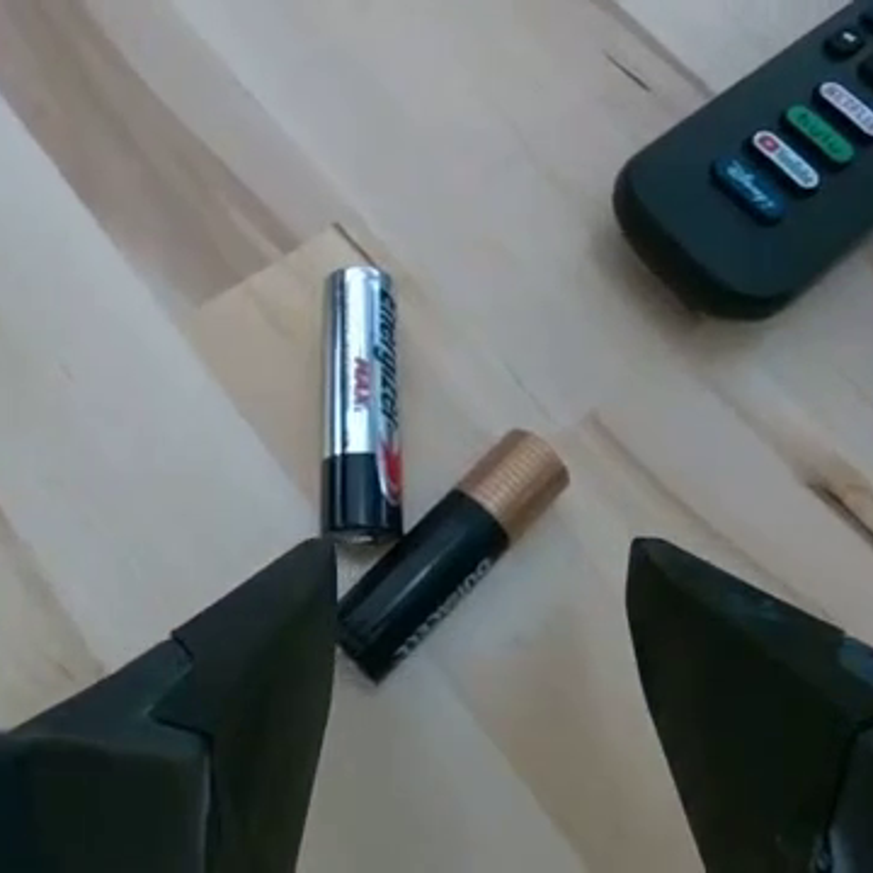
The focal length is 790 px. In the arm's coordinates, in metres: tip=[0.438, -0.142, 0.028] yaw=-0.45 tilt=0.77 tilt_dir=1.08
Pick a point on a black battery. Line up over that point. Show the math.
Black battery: at (452, 556)
Where the gripper would land: (465, 607)
Error right in the picture ≈ -0.003 m
Error up in the picture ≈ 0.008 m
Picture right, in the arm's axes = (cos(yaw), sin(yaw)) = (cos(-0.45), sin(-0.45)) = (0.900, -0.435)
Picture up, in the arm's axes = (-sin(yaw), cos(yaw)) = (0.435, 0.900)
Move = error right * picture right + error up * picture up = -0.003 * (0.900, -0.435) + 0.008 * (0.435, 0.900) = (0.001, 0.009) m
Goal = tip + move = (0.438, -0.142) + (0.001, 0.009) = (0.439, -0.133) m
Distance to move = sqrt(0.001^2 + 0.009^2) = 0.009 m
Lined up before moving (within 0.02 m)? 0.009 < 0.02, so yes
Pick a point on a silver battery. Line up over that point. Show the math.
Silver battery: at (362, 396)
Where the gripper would land: (465, 607)
Error right in the picture ≈ -0.018 m
Error up in the picture ≈ 0.035 m
Picture right, in the arm's axes = (cos(yaw), sin(yaw)) = (cos(-0.45), sin(-0.45)) = (0.900, -0.435)
Picture up, in the arm's axes = (-sin(yaw), cos(yaw)) = (0.435, 0.900)
Move = error right * picture right + error up * picture up = -0.018 * (0.900, -0.435) + 0.035 * (0.435, 0.900) = (-0.001, 0.039) m
Goal = tip + move = (0.438, -0.142) + (-0.001, 0.039) = (0.437, -0.103) m
Distance to move = sqrt((-0.001)^2 + 0.039^2) = 0.039 m
Lined up before moving (within 0.02 m)? 0.039 >= 0.02, so no
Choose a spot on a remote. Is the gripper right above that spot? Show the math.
Remote: at (842, 149)
Where the gripper would land: (465, 607)
Error right in the picture ≈ 0.072 m
Error up in the picture ≈ 0.085 m
Picture right, in the arm's axes = (cos(yaw), sin(yaw)) = (cos(-0.45), sin(-0.45)) = (0.900, -0.435)
Picture up, in the arm's axes = (-sin(yaw), cos(yaw)) = (0.435, 0.900)
Move = error right * picture right + error up * picture up = 0.072 * (0.900, -0.435) + 0.085 * (0.435, 0.900) = (0.102, 0.045) m
Goal = tip + move = (0.438, -0.142) + (0.102, 0.045) = (0.540, -0.097) m
Distance to move = sqrt(0.102^2 + 0.045^2) = 0.111 m
Lined up (within 0.02 m)? 0.111 >= 0.02, so no
